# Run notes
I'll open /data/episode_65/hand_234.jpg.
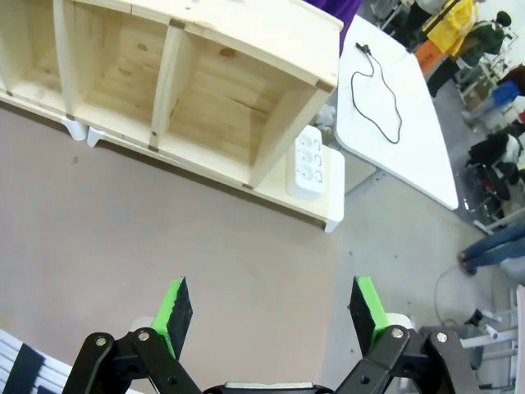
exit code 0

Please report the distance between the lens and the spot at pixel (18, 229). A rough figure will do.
approximately 402 mm
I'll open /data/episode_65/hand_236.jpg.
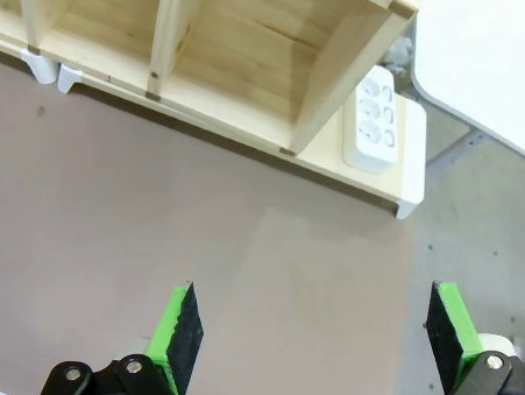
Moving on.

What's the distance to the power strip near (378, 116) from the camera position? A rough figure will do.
approximately 586 mm
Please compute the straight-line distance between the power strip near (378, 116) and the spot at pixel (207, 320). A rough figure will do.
approximately 367 mm
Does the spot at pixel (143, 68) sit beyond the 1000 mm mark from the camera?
no
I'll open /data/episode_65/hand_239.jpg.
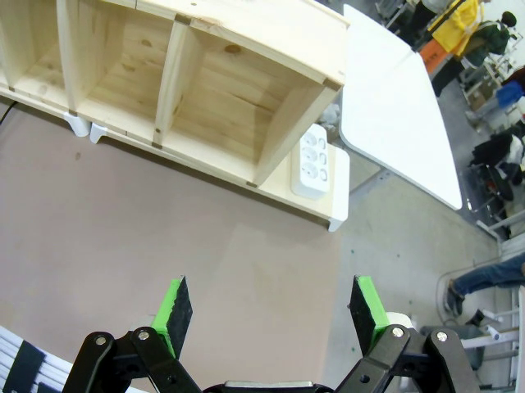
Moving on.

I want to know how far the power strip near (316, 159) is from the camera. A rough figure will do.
approximately 605 mm
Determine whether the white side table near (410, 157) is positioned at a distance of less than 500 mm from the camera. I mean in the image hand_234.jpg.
no
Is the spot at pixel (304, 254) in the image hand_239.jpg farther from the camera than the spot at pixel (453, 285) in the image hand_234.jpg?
no
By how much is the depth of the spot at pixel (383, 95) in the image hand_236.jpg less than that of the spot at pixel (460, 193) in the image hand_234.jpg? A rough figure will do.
2102 mm
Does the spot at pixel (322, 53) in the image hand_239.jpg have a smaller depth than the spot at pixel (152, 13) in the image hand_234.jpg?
no
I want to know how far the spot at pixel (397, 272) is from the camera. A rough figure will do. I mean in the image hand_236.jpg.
approximately 605 mm
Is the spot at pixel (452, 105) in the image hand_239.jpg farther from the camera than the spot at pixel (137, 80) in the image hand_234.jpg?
yes
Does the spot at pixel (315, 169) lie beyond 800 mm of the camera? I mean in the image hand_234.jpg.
no
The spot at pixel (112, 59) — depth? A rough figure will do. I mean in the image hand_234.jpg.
approximately 520 mm
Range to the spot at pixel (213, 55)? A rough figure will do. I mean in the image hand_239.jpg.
approximately 520 mm
